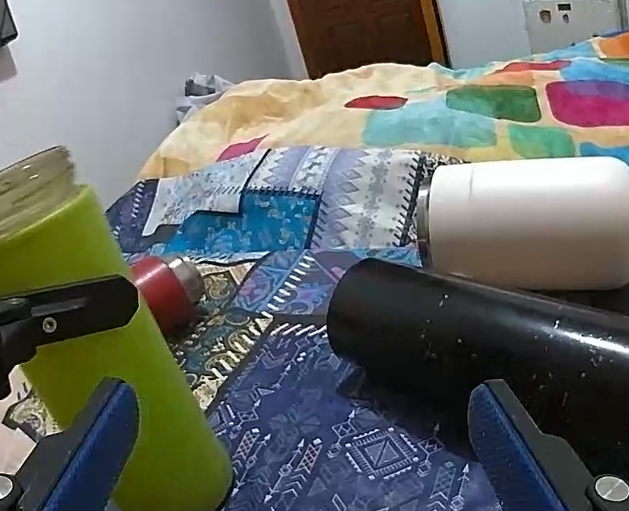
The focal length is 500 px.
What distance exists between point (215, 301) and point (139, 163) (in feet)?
5.00

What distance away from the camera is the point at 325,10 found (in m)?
2.63

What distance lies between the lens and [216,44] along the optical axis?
86.87 inches

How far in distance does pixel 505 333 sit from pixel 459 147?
1.441 feet

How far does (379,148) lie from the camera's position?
0.62m

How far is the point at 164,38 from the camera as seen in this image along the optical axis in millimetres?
1877

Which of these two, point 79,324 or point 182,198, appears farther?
point 182,198

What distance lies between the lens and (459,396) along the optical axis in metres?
0.21

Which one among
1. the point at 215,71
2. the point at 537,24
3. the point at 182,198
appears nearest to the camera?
the point at 182,198

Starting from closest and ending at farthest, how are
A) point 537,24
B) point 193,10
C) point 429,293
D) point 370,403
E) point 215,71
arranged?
point 429,293, point 370,403, point 537,24, point 193,10, point 215,71

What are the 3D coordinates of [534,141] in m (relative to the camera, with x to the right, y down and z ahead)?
(0.286, -0.149, 0.590)

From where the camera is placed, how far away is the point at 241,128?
895mm

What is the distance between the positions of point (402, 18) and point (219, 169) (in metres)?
2.19

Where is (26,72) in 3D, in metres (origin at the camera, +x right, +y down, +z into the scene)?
(-0.897, -0.576, 1.291)

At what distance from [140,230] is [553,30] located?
1469 millimetres

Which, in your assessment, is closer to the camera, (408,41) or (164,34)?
(164,34)

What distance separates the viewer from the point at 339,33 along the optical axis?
8.768ft

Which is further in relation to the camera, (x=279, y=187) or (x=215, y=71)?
(x=215, y=71)

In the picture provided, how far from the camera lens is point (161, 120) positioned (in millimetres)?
1875

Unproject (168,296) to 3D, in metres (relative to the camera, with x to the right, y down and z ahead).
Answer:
(-0.107, 0.030, 0.353)

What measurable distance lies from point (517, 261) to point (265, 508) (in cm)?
19.1

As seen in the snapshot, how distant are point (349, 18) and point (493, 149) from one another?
92.58 inches

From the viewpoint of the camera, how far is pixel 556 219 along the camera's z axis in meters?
0.26
